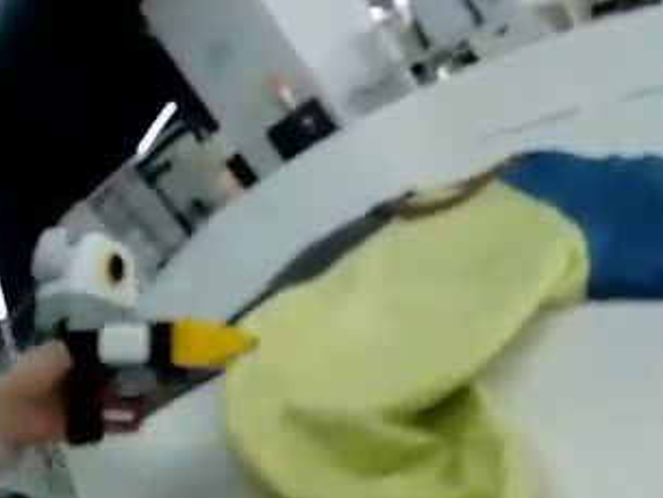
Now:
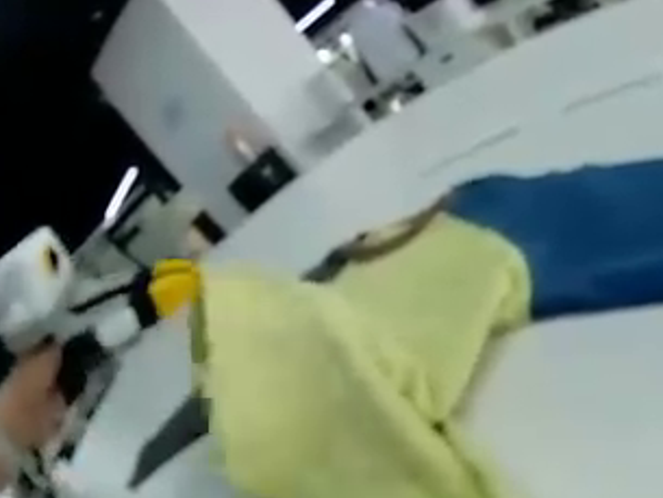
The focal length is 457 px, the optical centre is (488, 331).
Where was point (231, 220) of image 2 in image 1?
[266, 166]
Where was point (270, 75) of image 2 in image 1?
[321, 26]
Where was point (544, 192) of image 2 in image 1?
[604, 174]
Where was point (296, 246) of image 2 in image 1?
[336, 197]
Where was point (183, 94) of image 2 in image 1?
[232, 36]
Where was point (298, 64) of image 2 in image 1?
[351, 18]
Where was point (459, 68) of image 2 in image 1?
[514, 43]
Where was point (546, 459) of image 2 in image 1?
[586, 438]
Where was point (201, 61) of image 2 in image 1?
[253, 6]
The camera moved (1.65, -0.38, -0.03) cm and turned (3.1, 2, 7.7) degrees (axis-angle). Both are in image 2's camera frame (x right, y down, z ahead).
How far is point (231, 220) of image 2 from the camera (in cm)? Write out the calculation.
Match in image 1: (266, 166)
Lens distortion: too large to triangulate
Estimated depth ≈ 289.0 cm
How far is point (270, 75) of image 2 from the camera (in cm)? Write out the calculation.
Match in image 1: (321, 26)
Lens distortion: too large to triangulate
Estimated depth ≈ 244.4 cm
